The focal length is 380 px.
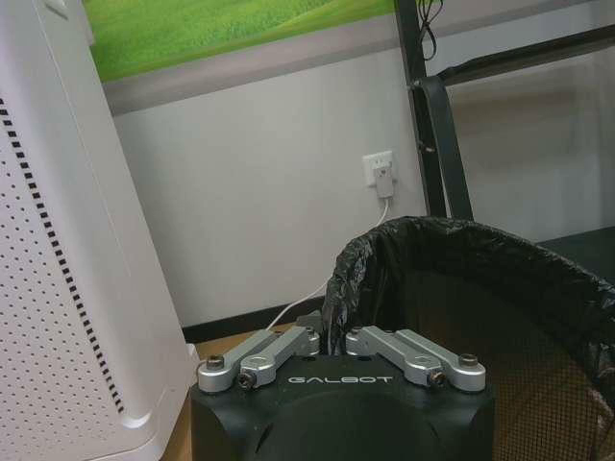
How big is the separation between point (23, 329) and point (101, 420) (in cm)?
18.2

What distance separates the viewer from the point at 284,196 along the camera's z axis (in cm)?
106.4

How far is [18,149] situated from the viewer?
497mm

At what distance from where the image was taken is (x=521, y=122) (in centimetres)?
104.5

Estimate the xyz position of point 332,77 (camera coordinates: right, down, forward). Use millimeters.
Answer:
(60, -422, 995)

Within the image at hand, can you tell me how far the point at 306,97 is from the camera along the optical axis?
3.296 ft

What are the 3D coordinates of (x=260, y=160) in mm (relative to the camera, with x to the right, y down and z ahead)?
(-133, -209, 1038)

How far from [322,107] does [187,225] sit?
49.7 centimetres

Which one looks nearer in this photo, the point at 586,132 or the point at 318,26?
the point at 318,26

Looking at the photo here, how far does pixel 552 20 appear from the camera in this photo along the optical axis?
0.99 meters

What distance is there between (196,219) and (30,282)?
0.55 m

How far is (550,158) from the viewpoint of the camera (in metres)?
1.07

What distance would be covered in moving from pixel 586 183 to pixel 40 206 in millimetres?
1319

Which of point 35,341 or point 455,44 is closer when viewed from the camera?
point 35,341

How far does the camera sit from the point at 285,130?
1.02 m

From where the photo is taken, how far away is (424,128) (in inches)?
35.63

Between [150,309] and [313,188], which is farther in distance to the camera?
[313,188]

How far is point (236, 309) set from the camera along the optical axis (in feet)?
3.73

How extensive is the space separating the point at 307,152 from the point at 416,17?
0.41 meters

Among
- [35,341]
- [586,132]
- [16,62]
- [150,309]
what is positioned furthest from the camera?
[586,132]

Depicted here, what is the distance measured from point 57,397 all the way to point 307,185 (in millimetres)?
730

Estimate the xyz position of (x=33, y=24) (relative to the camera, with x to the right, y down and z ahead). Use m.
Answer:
(-0.405, -0.312, 0.549)

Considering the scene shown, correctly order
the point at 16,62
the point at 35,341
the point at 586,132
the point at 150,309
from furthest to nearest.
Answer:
the point at 586,132
the point at 150,309
the point at 35,341
the point at 16,62
